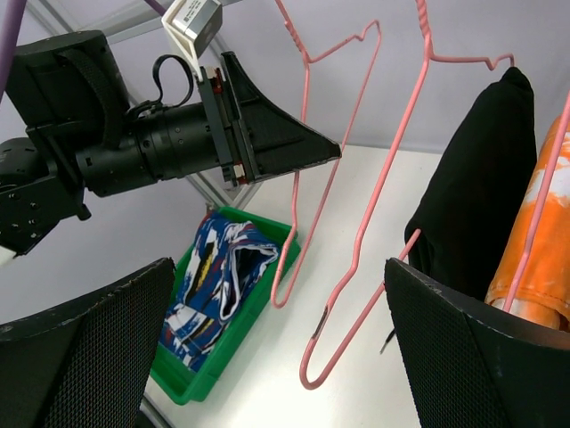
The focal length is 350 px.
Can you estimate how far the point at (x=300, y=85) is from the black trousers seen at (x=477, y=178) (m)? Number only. 0.595
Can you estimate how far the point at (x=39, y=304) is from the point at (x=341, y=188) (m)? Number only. 0.666
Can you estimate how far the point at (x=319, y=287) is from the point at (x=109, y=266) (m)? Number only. 0.458
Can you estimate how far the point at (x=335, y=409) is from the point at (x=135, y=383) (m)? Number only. 0.480
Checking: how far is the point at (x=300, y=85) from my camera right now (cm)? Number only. 82.2
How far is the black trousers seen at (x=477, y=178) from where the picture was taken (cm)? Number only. 31.3
